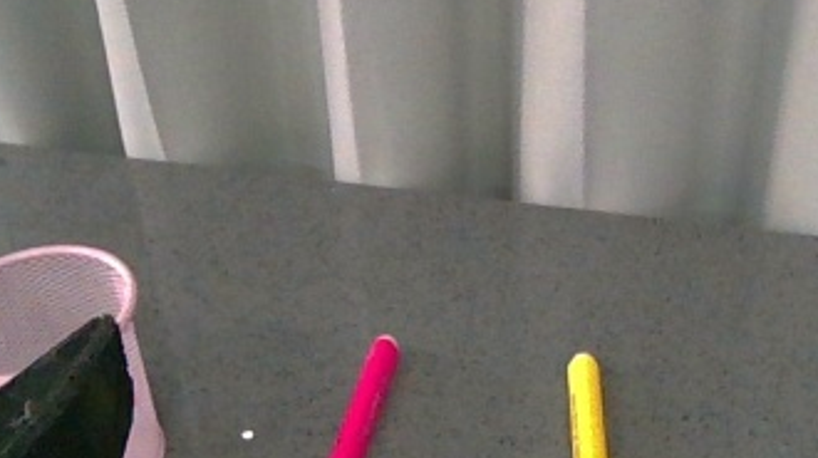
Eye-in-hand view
Query: You're trying to reach the cup near [18, 328]. Move left or right? It may not be in the frame, in which case answer "unknown".
Result: Pretty sure it's left.
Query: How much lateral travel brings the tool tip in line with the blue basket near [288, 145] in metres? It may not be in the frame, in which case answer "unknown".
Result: unknown
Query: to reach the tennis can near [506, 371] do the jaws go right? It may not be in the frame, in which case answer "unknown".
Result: unknown
